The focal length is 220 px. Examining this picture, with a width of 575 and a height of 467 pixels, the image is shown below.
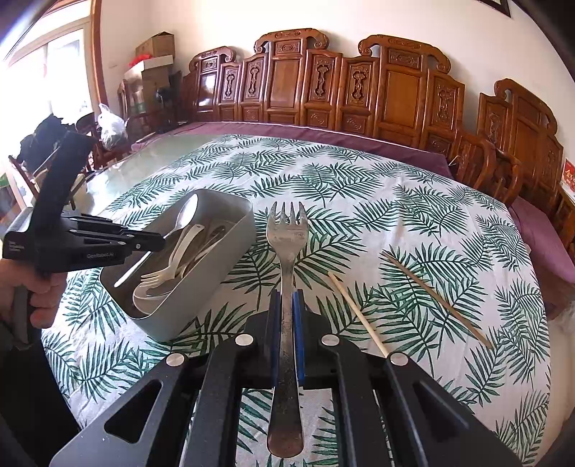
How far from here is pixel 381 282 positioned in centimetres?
25.2

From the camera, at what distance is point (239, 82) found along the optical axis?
1251 mm

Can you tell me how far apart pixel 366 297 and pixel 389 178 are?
0.329m

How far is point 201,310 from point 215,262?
5.8 cm

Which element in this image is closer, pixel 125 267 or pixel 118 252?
pixel 118 252

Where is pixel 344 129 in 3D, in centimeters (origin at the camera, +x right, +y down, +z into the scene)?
(32.9, -64.1, 110.5)

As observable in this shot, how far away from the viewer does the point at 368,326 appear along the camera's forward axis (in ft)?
0.682

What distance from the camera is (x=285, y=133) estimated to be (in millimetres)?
1063

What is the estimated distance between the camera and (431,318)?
20.7cm

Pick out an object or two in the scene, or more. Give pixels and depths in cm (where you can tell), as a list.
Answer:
- leaf-print tablecloth (359, 187): 41.8 cm
- grey box (216, 259): 23.6 cm
- white fork (160, 275): 22.1 cm
- spoon (187, 214)
- metal fork (286, 230): 14.4 cm

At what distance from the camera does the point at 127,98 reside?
122.6cm

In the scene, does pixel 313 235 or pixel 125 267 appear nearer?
pixel 125 267

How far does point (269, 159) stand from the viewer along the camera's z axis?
52.5 cm

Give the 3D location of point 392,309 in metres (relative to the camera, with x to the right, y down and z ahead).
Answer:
(0.121, 0.076, 0.223)

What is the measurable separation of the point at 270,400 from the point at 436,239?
0.330m

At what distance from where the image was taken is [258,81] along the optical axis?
119.1cm

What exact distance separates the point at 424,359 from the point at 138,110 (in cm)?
225.2

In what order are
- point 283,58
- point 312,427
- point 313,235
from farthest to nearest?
point 283,58 > point 313,235 > point 312,427
